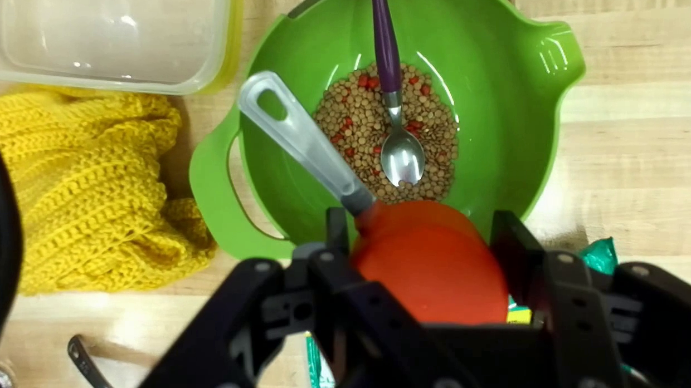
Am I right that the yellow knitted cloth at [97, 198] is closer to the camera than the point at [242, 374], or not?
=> No.
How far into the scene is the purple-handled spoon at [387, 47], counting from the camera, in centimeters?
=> 25.1 cm.
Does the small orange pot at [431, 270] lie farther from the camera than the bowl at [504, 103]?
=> No.
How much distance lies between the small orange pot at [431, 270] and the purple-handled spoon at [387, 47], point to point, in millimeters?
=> 162 mm.
